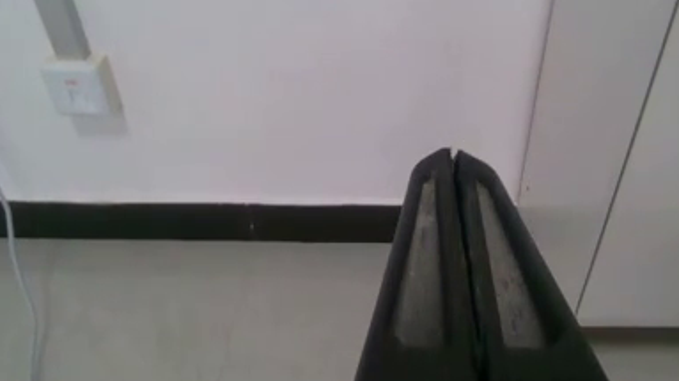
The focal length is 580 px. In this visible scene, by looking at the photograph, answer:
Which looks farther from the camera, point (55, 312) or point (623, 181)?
point (55, 312)

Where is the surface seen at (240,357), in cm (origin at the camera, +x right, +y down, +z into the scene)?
(-11.7, 19.9, 70.1)

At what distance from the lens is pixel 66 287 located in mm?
780

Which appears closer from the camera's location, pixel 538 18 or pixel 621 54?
pixel 621 54

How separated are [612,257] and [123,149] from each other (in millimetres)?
578

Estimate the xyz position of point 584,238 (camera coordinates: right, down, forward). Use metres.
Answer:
(0.225, 0.044, 0.509)

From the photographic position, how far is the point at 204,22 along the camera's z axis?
64.2 centimetres

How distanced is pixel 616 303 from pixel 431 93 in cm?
30.9

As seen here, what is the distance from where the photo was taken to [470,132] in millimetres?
695

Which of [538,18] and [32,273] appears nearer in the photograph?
[538,18]

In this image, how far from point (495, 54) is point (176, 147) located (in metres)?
0.401

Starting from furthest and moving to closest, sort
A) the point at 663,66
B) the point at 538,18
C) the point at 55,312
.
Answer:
the point at 55,312 > the point at 538,18 > the point at 663,66

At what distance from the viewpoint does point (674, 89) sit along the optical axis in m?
0.383

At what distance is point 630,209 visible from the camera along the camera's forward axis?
45.6 cm

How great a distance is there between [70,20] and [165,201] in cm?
24.7

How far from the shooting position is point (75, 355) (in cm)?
71.5

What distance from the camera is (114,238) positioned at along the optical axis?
2.668 ft

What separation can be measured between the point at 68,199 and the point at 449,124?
19.86 inches

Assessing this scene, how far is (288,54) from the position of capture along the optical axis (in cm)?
65.6

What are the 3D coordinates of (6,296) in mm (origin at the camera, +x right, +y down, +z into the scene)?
(-420, 135, 775)

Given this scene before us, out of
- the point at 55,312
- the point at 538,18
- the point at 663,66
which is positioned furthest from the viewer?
the point at 55,312

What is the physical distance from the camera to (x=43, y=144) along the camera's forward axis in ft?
2.444

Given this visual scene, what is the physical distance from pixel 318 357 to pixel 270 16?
394mm
